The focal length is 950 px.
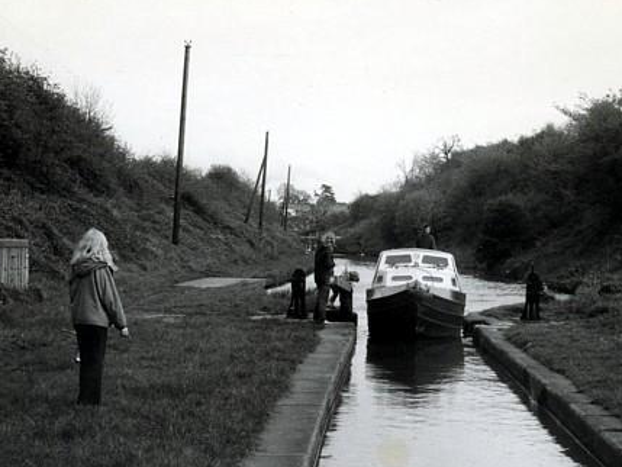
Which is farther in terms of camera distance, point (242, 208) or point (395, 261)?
point (242, 208)

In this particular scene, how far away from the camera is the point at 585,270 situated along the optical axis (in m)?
39.0

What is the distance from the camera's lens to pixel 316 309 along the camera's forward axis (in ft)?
59.3

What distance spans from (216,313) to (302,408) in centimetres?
986

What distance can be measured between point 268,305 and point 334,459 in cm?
1301

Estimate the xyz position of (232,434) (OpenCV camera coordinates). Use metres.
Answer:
(-0.65, 1.68, 7.90)

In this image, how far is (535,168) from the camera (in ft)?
198

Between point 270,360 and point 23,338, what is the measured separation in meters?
3.41

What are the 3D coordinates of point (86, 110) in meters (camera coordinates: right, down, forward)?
(-10.43, -5.69, 44.07)

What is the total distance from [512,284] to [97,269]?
3601 centimetres

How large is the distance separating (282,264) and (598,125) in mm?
17306

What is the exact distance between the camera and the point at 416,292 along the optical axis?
19.2 metres

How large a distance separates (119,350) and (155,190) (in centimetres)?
3689

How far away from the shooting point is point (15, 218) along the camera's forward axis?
2312 cm

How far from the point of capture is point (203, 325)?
1647 cm

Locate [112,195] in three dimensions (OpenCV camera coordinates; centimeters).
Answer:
(-804, -155, 3842)

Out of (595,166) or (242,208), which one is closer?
(595,166)

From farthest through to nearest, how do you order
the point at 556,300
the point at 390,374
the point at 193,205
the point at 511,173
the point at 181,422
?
1. the point at 511,173
2. the point at 193,205
3. the point at 556,300
4. the point at 390,374
5. the point at 181,422

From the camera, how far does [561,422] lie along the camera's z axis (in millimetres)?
10612

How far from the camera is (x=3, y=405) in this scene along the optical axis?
8684mm

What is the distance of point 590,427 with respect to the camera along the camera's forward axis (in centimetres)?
923

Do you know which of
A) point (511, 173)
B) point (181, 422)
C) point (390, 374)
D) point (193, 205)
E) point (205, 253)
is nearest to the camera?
point (181, 422)

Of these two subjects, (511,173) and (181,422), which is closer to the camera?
(181,422)
